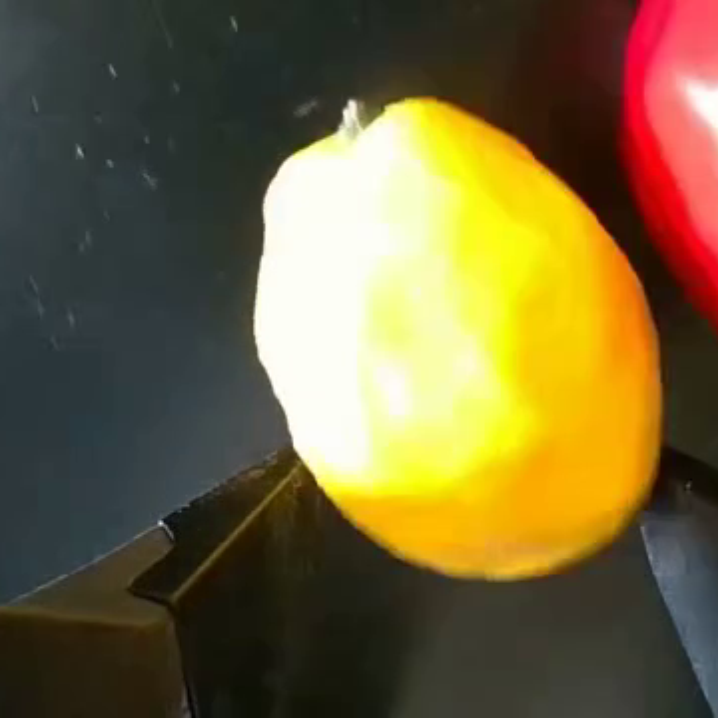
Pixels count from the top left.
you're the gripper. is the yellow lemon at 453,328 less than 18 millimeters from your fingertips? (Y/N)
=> N
